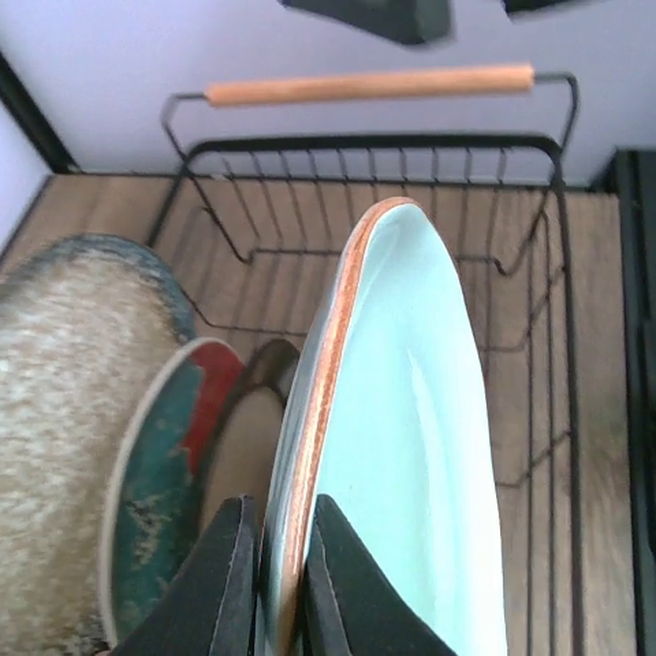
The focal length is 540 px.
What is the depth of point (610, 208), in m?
0.532
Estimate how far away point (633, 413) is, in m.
0.429
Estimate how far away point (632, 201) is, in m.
0.530
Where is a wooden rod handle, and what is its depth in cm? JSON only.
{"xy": [514, 78], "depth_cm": 37.3}
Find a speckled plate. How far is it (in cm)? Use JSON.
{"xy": [151, 529], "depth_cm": 32.8}
